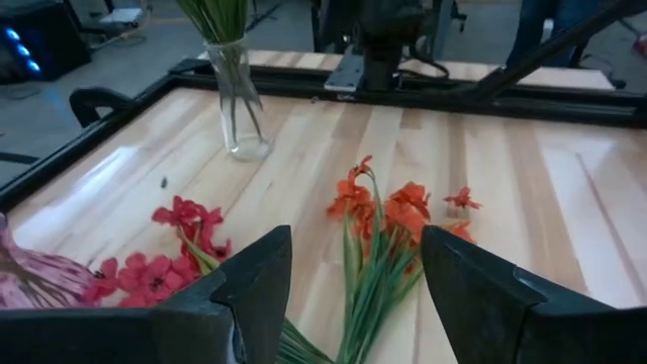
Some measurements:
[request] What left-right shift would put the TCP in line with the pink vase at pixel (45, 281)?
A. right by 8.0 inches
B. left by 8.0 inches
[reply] B.
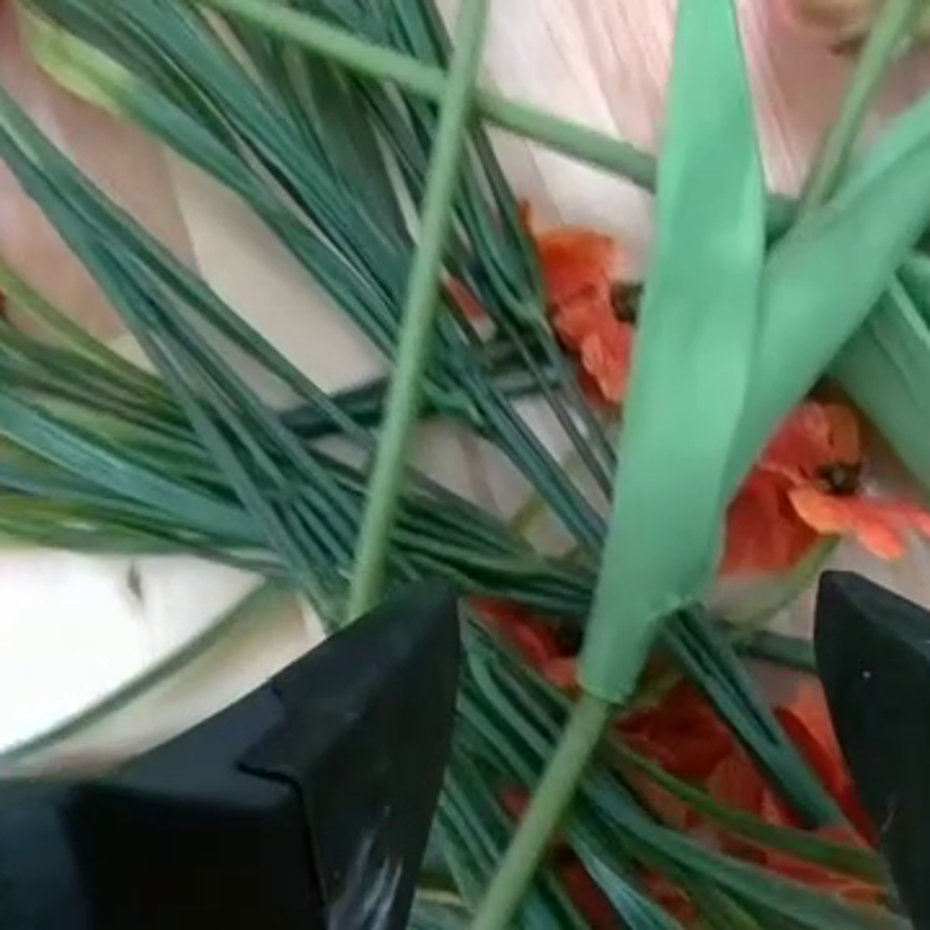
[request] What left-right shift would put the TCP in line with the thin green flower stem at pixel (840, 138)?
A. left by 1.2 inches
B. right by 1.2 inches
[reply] B.
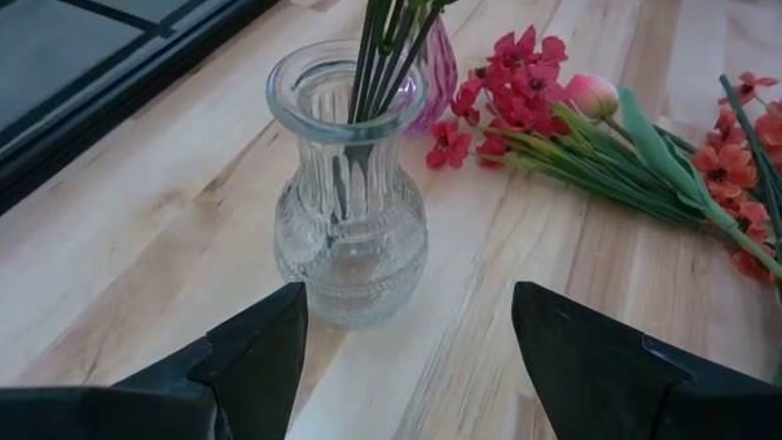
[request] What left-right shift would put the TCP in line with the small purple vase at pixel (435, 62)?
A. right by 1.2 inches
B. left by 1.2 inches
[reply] A.
